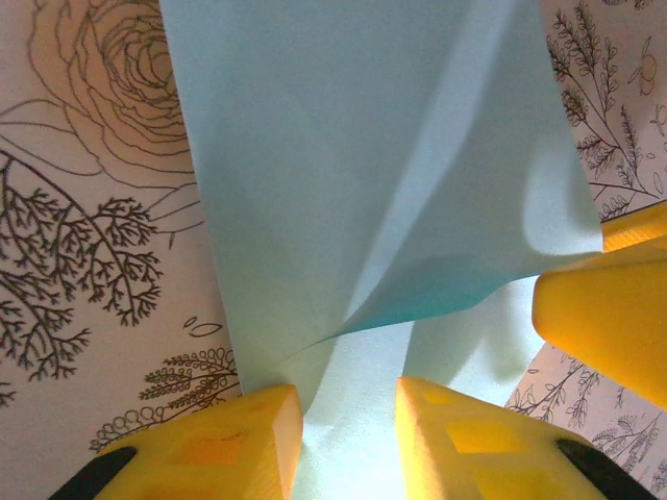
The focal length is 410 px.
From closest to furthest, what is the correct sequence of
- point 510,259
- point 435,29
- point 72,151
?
point 72,151 → point 435,29 → point 510,259

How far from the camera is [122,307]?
0.074 meters

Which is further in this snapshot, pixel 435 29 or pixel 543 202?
pixel 543 202

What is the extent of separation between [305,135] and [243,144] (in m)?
0.013

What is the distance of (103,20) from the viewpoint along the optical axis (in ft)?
0.216

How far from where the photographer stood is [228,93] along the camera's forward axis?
7.6cm

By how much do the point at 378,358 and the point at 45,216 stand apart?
0.077 m

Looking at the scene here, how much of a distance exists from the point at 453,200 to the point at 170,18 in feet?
0.245

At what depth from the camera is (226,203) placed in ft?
0.260

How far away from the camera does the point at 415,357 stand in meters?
0.109

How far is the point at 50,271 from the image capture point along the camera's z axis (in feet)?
0.222

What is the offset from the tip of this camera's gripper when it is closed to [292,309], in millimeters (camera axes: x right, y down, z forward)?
(-12, -21, -4)

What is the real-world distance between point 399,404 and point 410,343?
0.84 inches

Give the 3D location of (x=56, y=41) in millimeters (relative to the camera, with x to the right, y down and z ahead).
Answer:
(-44, -33, 64)

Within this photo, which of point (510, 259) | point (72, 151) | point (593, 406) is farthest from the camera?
point (593, 406)

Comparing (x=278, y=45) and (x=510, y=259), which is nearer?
(x=278, y=45)

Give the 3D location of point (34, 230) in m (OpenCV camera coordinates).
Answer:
(-0.049, -0.003, 0.066)

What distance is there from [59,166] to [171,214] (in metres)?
0.019

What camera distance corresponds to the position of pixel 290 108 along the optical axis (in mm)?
82

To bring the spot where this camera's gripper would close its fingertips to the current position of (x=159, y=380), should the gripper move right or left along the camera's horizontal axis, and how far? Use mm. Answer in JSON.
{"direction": "left", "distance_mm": 36}

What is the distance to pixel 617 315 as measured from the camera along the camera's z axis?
0.078m

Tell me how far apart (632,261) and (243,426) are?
79 mm

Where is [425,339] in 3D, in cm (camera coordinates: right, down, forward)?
(2.4, 2.4, 10.9)

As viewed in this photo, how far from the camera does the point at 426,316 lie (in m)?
0.107

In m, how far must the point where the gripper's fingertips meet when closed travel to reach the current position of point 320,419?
0.010

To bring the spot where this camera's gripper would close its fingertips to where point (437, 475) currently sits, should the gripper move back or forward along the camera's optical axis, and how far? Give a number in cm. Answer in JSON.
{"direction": "back", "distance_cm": 3.7}

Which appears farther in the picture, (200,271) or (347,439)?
(347,439)
